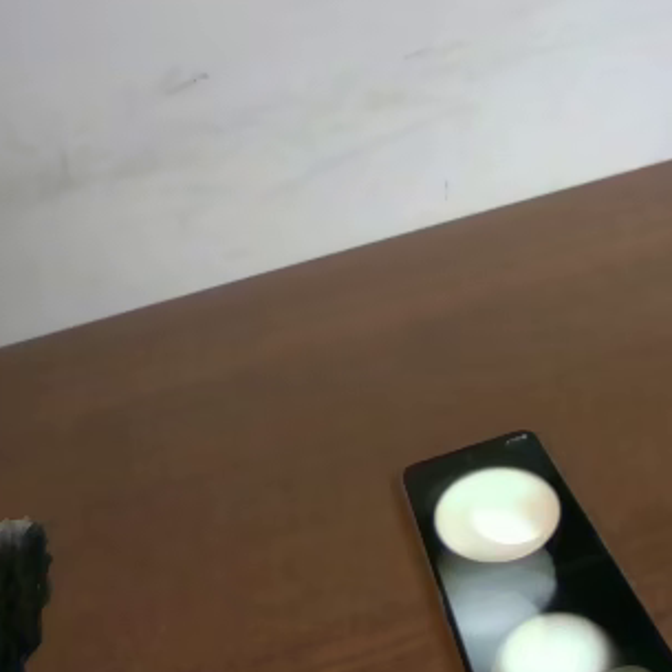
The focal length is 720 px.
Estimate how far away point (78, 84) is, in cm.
53.0
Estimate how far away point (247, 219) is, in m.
0.600
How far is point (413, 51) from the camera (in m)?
0.559
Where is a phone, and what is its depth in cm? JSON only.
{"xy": [562, 651], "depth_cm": 25.9}
